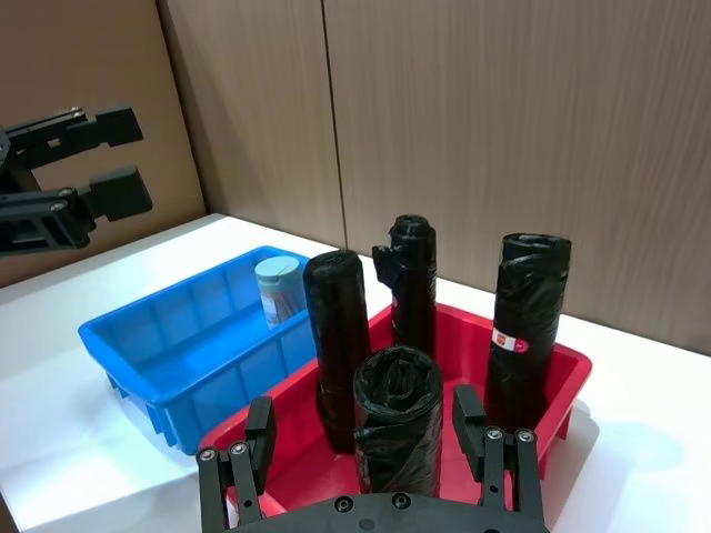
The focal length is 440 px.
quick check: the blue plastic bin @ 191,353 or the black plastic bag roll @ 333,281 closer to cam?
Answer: The black plastic bag roll.
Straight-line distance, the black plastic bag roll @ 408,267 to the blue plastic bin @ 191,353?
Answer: ~28.0cm.
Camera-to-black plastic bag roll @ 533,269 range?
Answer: ~28.9cm.
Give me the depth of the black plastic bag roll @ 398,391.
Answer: ~18.7cm.
